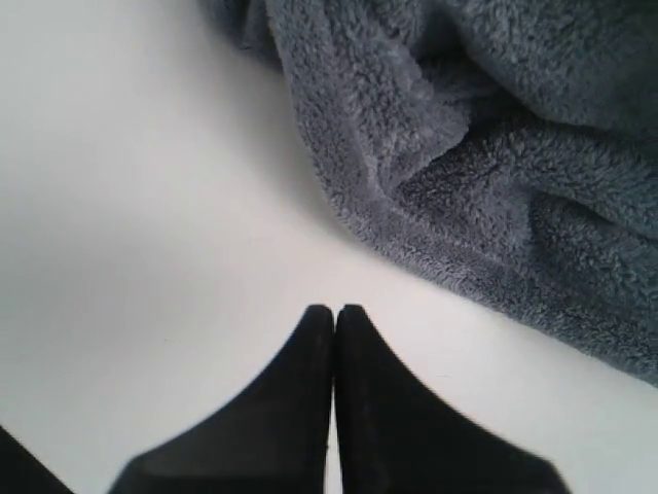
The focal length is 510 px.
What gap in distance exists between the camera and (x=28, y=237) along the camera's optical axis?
0.654 ft

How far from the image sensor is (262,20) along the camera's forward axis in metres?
0.17

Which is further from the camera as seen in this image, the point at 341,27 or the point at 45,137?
the point at 45,137

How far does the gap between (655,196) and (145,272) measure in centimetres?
17.9

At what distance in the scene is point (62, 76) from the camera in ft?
0.63

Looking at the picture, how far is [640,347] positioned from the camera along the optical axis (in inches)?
6.41

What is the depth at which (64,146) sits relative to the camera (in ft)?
0.64

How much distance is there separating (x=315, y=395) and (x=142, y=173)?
14.6 cm

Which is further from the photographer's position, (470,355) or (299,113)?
(470,355)

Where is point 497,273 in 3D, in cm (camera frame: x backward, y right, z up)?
(-18.8, 6.2, -1.7)

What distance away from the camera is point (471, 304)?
7.82 inches

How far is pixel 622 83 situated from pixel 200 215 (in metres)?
0.14

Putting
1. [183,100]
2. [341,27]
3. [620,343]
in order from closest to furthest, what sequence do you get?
[341,27] → [620,343] → [183,100]

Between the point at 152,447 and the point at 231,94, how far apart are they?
0.14 meters

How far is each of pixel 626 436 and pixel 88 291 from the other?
0.722 ft

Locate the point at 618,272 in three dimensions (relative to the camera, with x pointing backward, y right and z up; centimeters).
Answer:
(-16.7, 9.5, -1.5)

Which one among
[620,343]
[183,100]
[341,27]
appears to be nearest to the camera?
[341,27]

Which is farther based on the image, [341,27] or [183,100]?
[183,100]

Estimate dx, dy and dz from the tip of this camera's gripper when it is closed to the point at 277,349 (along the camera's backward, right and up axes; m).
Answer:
(-0.082, -0.022, -0.015)

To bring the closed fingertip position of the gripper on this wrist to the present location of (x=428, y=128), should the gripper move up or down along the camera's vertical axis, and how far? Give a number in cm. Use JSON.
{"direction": "up", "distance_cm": 6.3}

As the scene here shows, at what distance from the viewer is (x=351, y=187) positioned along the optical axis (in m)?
0.17

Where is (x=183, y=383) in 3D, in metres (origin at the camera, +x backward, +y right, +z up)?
(-0.204, -0.058, -0.063)

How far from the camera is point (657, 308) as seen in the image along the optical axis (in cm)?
16.1

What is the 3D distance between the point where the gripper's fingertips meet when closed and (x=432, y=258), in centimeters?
7.9

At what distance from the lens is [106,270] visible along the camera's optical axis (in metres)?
0.20

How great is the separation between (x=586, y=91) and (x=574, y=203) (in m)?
0.05

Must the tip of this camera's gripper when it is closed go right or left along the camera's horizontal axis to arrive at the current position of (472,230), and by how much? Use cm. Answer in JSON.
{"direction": "right", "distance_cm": 5.1}
